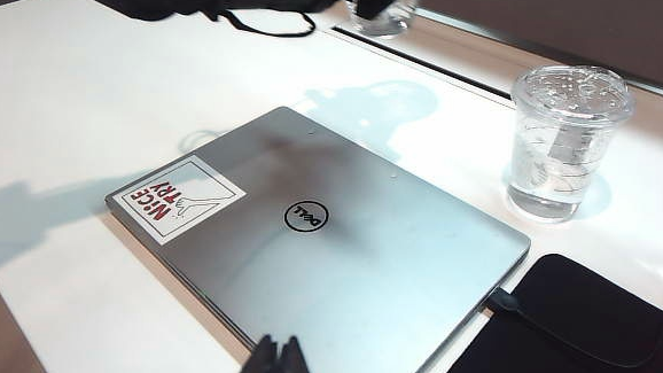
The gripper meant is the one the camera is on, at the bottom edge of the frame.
Prompt: By how much should the gripper move forward to bring its tips level with the silver Dell laptop? Tell me briefly.
Response: The silver Dell laptop is 28.4 centimetres ahead.

Prompt: Are the gripper fingertips closer than 100 centimetres to the cup near (570, 106)?
Response: yep

Prompt: Is 100 centimetres more than the distance from the fingertips to the white sticker?
Response: yep

